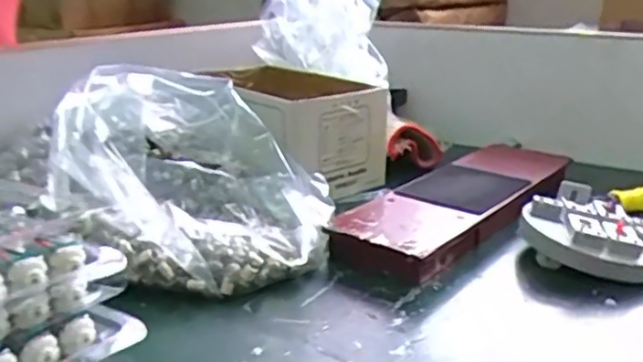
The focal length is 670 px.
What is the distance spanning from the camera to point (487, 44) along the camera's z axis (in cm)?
85.3

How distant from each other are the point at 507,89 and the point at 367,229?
513 millimetres

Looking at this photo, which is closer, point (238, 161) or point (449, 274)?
point (449, 274)

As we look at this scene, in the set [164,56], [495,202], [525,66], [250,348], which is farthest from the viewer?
[525,66]

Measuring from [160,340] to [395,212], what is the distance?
0.20 metres

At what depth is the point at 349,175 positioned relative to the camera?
1.976 feet

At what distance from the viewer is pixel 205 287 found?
16.45 inches

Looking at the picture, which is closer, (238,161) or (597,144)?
(238,161)

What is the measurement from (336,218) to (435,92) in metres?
0.41

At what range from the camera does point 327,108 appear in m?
0.56

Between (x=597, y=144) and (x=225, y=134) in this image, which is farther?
(x=597, y=144)

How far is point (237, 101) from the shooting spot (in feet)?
1.78

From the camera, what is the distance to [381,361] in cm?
35.9

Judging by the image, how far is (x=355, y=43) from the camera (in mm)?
735

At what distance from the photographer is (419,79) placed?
81.5cm

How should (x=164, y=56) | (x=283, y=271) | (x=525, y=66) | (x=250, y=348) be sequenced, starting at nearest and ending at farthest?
(x=250, y=348), (x=283, y=271), (x=164, y=56), (x=525, y=66)

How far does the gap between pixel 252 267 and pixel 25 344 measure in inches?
5.97

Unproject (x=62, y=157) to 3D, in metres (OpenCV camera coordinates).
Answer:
(-0.164, -0.015, 0.422)

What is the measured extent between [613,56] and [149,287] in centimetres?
76.8

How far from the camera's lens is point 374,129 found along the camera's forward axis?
61.0cm

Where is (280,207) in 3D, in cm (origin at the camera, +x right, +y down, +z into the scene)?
(-3.2, 2.1, 52.6)

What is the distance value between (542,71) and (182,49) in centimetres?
48.7

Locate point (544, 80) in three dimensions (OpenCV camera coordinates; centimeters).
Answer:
(30.7, -13.7, 91.8)
